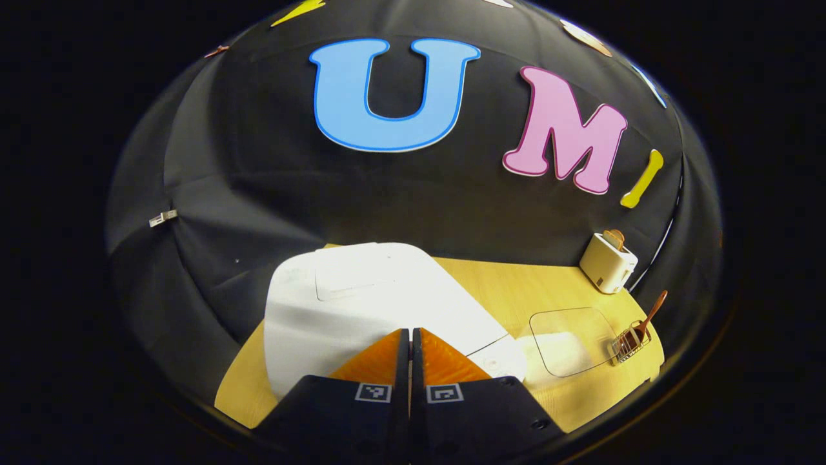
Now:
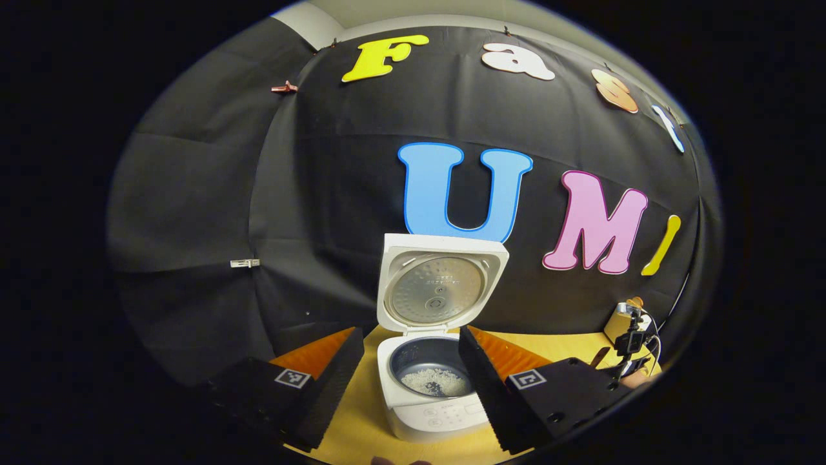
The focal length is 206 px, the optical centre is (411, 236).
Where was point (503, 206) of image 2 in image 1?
[442, 92]
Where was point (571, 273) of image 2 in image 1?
[541, 182]
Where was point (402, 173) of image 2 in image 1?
[313, 73]
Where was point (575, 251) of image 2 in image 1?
[545, 154]
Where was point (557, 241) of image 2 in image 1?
[520, 137]
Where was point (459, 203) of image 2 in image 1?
[384, 93]
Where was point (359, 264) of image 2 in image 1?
[275, 189]
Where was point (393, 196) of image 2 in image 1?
[304, 100]
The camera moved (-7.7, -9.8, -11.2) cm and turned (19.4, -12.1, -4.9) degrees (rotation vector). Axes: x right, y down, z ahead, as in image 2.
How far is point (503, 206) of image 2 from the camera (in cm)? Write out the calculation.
In image 1: (442, 92)
Lens distortion: too large to triangulate
Depth by eye: about 47.2 cm
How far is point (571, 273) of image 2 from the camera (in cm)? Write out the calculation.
In image 1: (541, 182)
Lens distortion: too large to triangulate
Depth by eye: about 46.3 cm
